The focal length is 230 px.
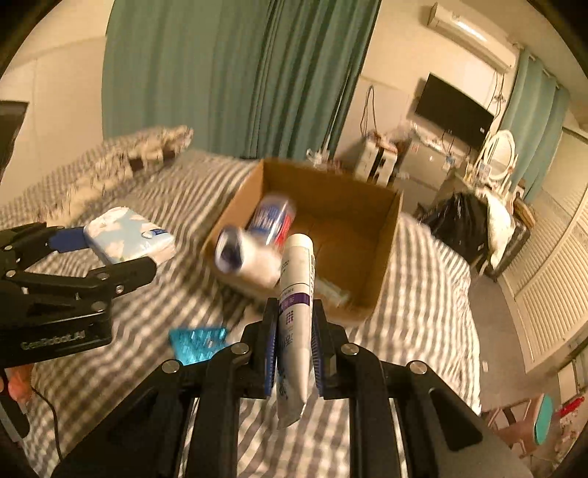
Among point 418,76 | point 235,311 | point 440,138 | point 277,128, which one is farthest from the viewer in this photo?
point 277,128

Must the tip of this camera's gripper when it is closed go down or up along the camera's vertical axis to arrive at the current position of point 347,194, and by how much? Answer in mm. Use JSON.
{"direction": "up", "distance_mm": 115}

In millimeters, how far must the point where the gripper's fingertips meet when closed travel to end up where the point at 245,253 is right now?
126

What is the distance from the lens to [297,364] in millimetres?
77

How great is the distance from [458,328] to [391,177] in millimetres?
1574

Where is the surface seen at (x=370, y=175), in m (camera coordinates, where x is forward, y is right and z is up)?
(1.607, 0.581, 0.541)

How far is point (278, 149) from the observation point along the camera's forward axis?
2.157 m

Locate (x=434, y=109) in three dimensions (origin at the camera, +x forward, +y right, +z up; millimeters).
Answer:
(1403, 1201, 1171)

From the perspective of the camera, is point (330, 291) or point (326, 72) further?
point (326, 72)

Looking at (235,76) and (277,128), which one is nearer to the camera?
(235,76)

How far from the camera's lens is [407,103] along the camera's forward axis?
4.920 ft

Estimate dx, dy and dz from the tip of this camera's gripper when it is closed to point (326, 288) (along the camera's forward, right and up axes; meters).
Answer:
(0.137, 0.038, -0.014)

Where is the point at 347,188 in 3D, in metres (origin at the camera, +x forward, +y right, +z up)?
(0.321, 0.079, 0.085)

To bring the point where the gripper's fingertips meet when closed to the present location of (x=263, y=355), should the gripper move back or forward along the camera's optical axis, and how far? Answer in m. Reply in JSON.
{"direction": "back", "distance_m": 0.058}

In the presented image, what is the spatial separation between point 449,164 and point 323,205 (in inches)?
65.48

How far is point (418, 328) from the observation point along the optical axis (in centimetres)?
26.9

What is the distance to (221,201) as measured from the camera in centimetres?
38.3

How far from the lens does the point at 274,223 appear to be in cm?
33.1

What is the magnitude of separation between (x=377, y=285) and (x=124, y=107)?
1224 mm

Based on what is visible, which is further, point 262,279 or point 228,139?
point 228,139

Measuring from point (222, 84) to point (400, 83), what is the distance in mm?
1459

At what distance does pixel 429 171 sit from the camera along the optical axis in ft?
4.853

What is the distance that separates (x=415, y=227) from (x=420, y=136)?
62.13 inches

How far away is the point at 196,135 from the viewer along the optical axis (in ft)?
4.333

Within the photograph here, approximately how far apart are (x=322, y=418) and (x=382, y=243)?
0.247 metres

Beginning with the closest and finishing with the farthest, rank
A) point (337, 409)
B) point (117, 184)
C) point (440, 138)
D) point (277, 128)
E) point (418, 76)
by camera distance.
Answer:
point (337, 409)
point (117, 184)
point (418, 76)
point (440, 138)
point (277, 128)

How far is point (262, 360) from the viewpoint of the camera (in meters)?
0.069
